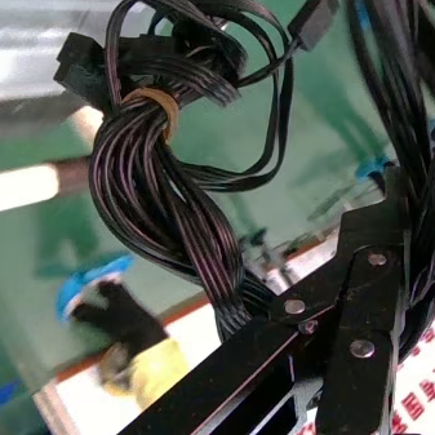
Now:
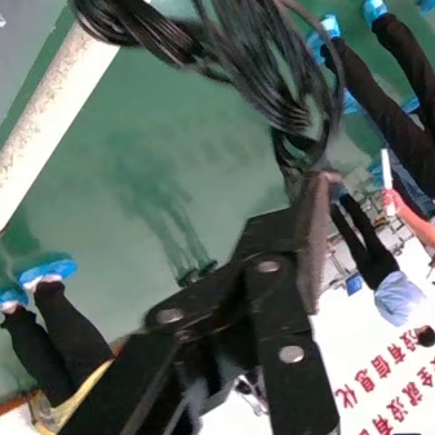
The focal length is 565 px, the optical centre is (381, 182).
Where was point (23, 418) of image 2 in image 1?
[93, 378]
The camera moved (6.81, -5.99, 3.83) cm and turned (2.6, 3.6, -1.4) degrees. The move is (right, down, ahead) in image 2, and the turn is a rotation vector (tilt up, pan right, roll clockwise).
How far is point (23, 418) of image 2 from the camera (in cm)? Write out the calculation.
Match in image 1: (93, 378)
Lens distortion: too large to triangulate
Depth by eye: about 371.9 cm
